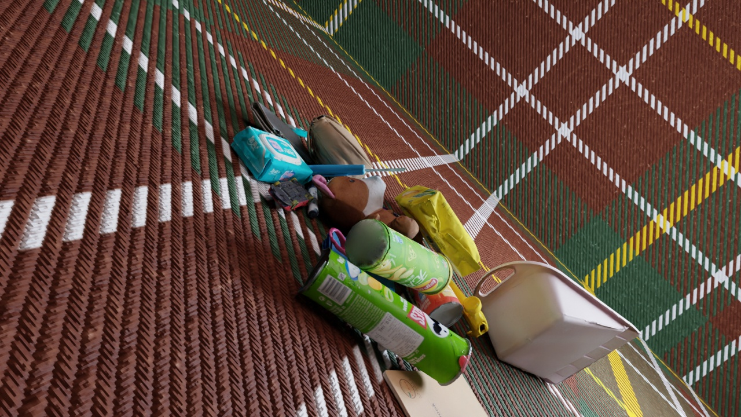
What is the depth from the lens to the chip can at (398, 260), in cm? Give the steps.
Edge pixels: (348, 232), (445, 286)
Real size parallel to the image plane ≈ 16.6 cm
Size in pixels = √((445 - 348)² + (286 - 232)²) = 111 px
Focal length ≈ 530 px
Distance = focal length × real size / size in pixels = 530 × 16.6 / 111 = 79.3 cm
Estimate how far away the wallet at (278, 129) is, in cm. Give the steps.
Edge pixels: (251, 108), (310, 154)
Real size parallel to the image plane ≈ 14.2 cm
Size in pixels = √((310 - 251)² + (154 - 108)²) = 75 px
Distance = focal length × real size / size in pixels = 530 × 14.2 / 75 = 100.3 cm
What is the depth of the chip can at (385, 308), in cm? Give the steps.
Edge pixels: (313, 269), (465, 368)
Real size parallel to the image plane ≈ 23.8 cm
Size in pixels = √((465 - 313)² + (368 - 269)²) = 181 px
Distance = focal length × real size / size in pixels = 530 × 23.8 / 181 = 69.7 cm
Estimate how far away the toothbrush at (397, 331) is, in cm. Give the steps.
Edge pixels: (381, 321), (418, 346)
Real size parallel to the image plane ≈ 6.7 cm
Size in pixels = √((418 - 381)² + (346 - 321)²) = 45 px
Distance = focal length × real size / size in pixels = 530 × 6.7 / 45 = 78.9 cm
